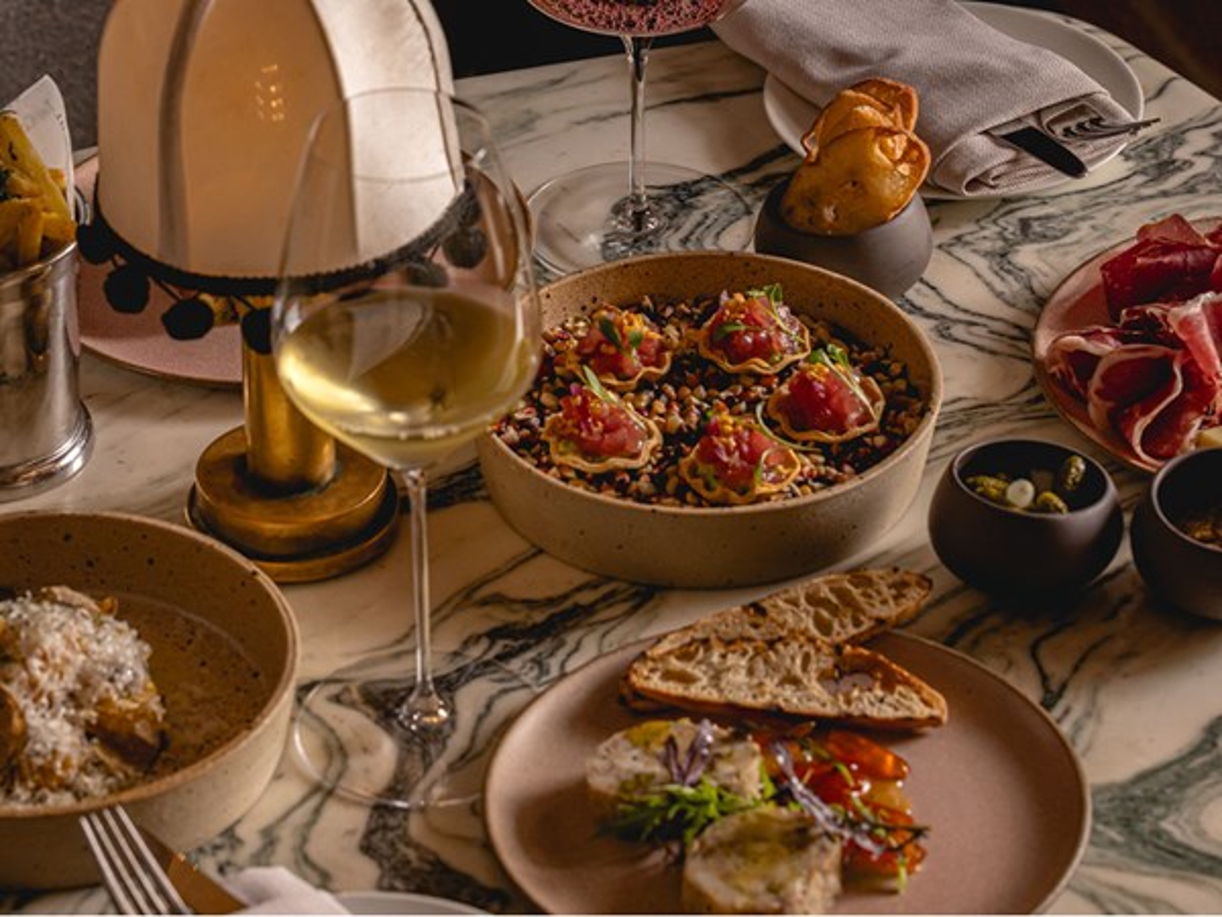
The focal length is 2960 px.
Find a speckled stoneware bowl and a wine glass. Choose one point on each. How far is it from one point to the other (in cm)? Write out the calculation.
Speckled stoneware bowl: pixel (724, 526), depth ≈ 99.2 cm
Wine glass: pixel (406, 388), depth ≈ 86.6 cm
Gap across the image ≈ 10.7 cm
Depth gap = 99.2 - 86.6 = 12.6 cm
Distance = sqrt(gap across the image^2 + depth gap^2) = sqrt(10.7^2 + 12.6^2) = 16.5 cm
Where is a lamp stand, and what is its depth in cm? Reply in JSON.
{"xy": [290, 490], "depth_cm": 103.2}
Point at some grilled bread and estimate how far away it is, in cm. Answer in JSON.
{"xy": [793, 659], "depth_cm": 95.3}
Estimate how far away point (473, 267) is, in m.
0.872
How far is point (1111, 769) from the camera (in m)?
0.947
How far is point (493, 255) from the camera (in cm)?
87.0
